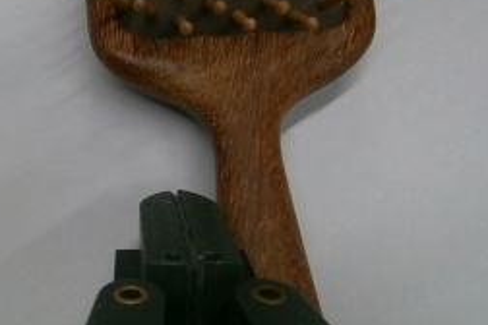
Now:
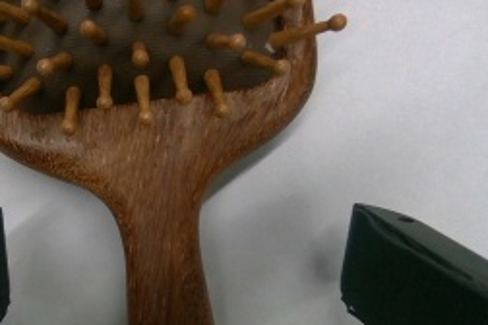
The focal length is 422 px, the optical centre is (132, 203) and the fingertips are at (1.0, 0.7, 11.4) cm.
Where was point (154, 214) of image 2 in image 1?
[245, 116]
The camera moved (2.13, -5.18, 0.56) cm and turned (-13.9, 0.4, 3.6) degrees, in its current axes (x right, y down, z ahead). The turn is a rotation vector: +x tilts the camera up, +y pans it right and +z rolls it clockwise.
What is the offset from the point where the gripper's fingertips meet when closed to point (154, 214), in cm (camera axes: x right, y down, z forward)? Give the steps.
Match in image 1: (245, 116)
Lens distortion: small
With the camera's turn undone = (245, 116) rotated by (13.9, -0.4, -3.6) degrees = (242, -6)
Shift in y = -6 − 214 = -220 px
Pixels from centre = -6 − 203 = -209 px
Depth = (focal length × move down − pixels from centre × move ahead) ÷ shift = (422 × (-5.18) − (-209) × 0.56) ÷ (-220) = (-2185.96 − (-117.04)) ÷ (-220) = -2068.92 ÷ (-220) = 9.4 cm
Right of the camera = (x − centre x) × depth ÷ focal length = (154 − 132) × 9.4 ÷ 422 = 0.5 cm
Down from the camera = (y − centre y) × depth ÷ focal length = (214 − 203) × 9.4 ÷ 422 = 0.2 cm
From the fingertips = (right, down, depth) − fingertips = (0.5, 0.2, 9.4) − (1.0, 0.7, 11.4) = (-0.5, -0.5, -2.0) cm
Would the fingertips close on that exact spot? maybe
